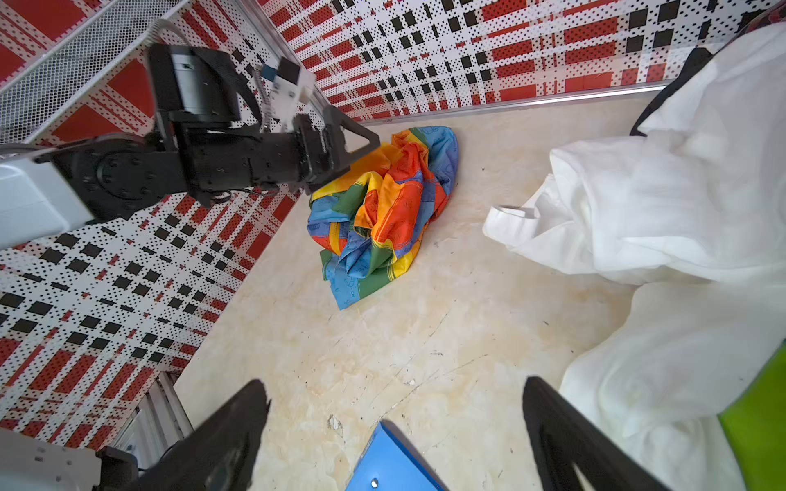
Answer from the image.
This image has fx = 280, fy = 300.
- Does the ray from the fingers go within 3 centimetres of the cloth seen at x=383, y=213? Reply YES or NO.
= NO.
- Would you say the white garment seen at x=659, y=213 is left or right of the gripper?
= right
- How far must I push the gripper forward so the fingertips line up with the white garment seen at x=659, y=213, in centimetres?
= 8.5
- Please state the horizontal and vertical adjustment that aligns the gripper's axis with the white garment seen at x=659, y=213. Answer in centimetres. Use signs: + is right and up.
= (15.3, 2.9)
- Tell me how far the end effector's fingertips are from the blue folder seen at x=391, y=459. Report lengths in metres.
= 0.269
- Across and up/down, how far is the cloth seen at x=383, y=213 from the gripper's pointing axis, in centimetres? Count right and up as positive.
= (-1.4, -4.6)
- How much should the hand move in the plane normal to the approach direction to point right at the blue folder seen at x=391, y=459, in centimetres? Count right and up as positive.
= (-0.4, -24.8)
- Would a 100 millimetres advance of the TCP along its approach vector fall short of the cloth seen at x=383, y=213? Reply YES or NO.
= YES.
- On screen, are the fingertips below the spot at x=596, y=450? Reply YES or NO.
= NO.
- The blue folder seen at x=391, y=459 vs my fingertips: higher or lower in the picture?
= Lower.
